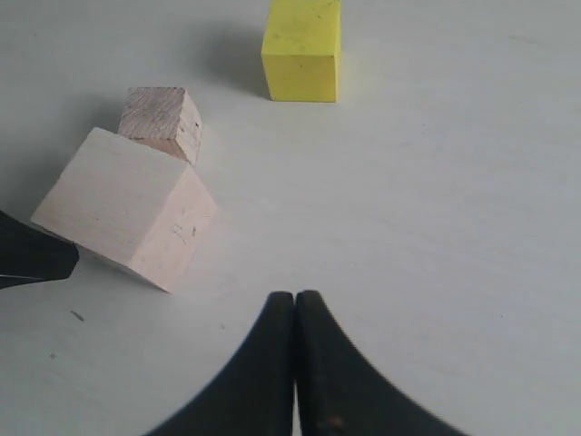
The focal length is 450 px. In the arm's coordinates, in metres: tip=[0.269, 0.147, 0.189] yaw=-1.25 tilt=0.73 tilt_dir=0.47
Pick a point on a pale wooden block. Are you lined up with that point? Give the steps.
Pale wooden block: at (125, 200)
Going straight down, the gripper lands at: (323, 354)
Error right in the picture ≈ -0.126 m
Error up in the picture ≈ 0.093 m
Picture right, in the arm's axes = (cos(yaw), sin(yaw)) = (cos(-1.25), sin(-1.25)) = (0.315, -0.949)
Picture up, in the arm's axes = (-sin(yaw), cos(yaw)) = (0.949, 0.315)
Move = error right × picture right + error up × picture up = -0.126 × (0.315, -0.949) + 0.093 × (0.949, 0.315) = (0.049, 0.149) m
Target = tip + move = (0.269, 0.147) + (0.049, 0.149) = (0.318, 0.296) m
Distance to move = √(0.049² + 0.149²) = 0.157 m
Lined up (within 0.02 m)? 0.157 ≥ 0.02, so no
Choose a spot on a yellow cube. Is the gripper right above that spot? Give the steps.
Yellow cube: at (301, 44)
Going straight down, the gripper lands at: (323, 354)
Error right in the picture ≈ -0.012 m
Error up in the picture ≈ 0.235 m
Picture right, in the arm's axes = (cos(yaw), sin(yaw)) = (cos(-1.25), sin(-1.25)) = (0.315, -0.949)
Picture up, in the arm's axes = (-sin(yaw), cos(yaw)) = (0.949, 0.315)
Move = error right × picture right + error up × picture up = -0.012 × (0.315, -0.949) + 0.235 × (0.949, 0.315) = (0.219, 0.085) m
Target = tip + move = (0.269, 0.147) + (0.219, 0.085) = (0.488, 0.232) m
Distance to move = √(0.219² + 0.085²) = 0.235 m
Lined up (within 0.02 m)? 0.235 ≥ 0.02, so no
